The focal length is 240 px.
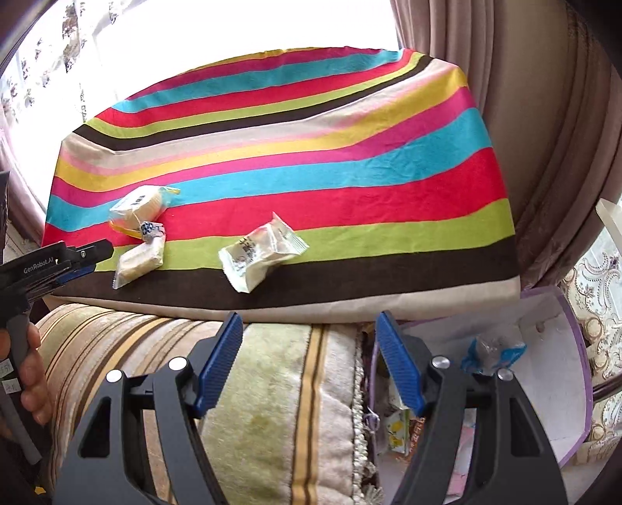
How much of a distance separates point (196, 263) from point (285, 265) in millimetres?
99

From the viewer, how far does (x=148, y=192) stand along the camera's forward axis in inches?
10.86

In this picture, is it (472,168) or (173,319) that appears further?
(472,168)

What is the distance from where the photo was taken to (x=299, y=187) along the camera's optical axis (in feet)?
0.99

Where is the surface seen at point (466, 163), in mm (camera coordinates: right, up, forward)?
(196, 116, 238)

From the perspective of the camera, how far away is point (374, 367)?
0.19 metres

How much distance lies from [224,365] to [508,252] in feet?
0.92

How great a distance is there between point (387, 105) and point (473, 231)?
9.76 inches

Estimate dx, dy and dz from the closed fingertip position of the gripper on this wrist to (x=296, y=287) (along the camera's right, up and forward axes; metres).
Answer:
(-0.013, 0.009, 0.083)

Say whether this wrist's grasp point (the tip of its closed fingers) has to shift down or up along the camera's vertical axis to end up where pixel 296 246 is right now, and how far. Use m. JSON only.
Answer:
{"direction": "up", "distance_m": 0.045}

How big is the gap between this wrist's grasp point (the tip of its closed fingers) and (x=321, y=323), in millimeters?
76

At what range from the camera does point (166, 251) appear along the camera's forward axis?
0.831ft

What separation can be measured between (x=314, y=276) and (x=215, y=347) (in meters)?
0.14

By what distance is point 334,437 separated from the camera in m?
0.12

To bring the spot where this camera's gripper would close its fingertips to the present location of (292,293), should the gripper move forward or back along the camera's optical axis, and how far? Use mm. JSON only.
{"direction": "forward", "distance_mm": 79}

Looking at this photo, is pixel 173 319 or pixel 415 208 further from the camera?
pixel 415 208

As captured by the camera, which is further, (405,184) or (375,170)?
(375,170)

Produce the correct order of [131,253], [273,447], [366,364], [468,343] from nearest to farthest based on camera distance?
[273,447] < [366,364] < [131,253] < [468,343]

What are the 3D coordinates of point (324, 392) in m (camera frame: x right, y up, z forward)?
(0.010, -0.092, 0.144)

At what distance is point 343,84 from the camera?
17.26 inches

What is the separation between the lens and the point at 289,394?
13.2 centimetres

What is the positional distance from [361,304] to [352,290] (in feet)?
0.05

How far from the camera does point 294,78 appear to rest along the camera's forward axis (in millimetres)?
472

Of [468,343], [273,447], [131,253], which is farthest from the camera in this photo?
[468,343]

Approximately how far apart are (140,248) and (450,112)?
1.473 feet

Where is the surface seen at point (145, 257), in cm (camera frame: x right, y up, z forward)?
(-18.9, -0.2, 22.9)

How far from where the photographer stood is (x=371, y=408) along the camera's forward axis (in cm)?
16.2
